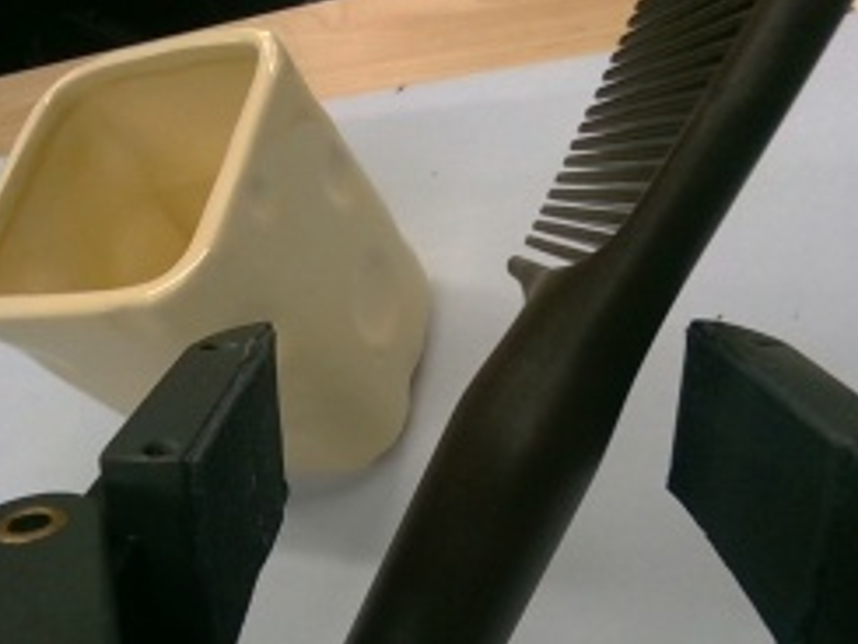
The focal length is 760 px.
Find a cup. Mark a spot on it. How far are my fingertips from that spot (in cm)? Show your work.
Where the fingertips would meet: at (486, 439), depth ≈ 11.2 cm
Cup: at (110, 215), depth ≈ 23.0 cm
Ahead = object depth − fingertip depth = 23.0 − 11.2 = 11.8 cm
Right of the fingertips ≈ -10.4 cm
Down from the fingertips ≈ -6.1 cm
Total distance = √(ahead² + right² + down²) = √(11.8² + (-10.4)² + (-6.1)²) = 16.9 cm
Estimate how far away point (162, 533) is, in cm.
7.6
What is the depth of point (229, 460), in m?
0.085
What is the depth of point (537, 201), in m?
0.275
